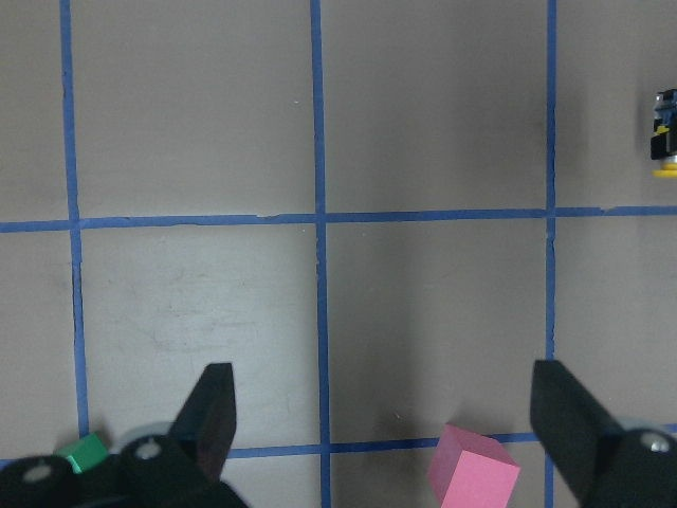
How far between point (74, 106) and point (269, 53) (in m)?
0.19

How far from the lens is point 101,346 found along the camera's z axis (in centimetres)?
48.5

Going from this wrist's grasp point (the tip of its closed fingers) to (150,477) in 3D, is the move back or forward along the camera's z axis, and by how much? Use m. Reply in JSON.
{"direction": "back", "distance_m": 0.069}

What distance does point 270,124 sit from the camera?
485mm

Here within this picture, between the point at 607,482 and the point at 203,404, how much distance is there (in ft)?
0.28

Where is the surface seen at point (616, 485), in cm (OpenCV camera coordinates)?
(4.4, 3.8, 8.0)

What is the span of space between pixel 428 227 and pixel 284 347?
0.625ft

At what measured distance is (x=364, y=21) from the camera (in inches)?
19.10

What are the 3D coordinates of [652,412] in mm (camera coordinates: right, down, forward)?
(331, 174, 534)

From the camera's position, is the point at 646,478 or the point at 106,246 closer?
the point at 646,478

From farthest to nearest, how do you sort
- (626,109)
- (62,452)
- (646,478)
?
(626,109)
(62,452)
(646,478)

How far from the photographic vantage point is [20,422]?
0.48m

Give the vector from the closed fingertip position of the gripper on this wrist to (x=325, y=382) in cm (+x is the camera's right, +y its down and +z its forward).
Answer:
(-3.4, 9.4, 34.5)

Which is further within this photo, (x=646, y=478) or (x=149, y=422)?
(x=149, y=422)

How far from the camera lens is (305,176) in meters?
0.49

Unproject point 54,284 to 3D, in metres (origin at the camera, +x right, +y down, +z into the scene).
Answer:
(-0.283, 0.031, 0.478)

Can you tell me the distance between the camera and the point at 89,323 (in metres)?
0.48

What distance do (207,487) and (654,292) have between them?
56.6cm

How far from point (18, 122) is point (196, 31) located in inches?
7.44

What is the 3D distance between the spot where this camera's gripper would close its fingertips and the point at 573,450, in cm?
6.0

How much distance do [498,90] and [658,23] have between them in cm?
18.4

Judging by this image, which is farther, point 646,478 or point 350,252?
point 350,252

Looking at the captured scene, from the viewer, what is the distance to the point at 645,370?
53.0 cm

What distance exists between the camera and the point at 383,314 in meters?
0.50

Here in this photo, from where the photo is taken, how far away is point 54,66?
46.6cm

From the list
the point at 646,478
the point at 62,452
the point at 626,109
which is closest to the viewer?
the point at 646,478

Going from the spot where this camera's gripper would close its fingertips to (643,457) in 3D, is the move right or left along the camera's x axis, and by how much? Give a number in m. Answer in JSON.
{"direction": "right", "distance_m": 0.045}
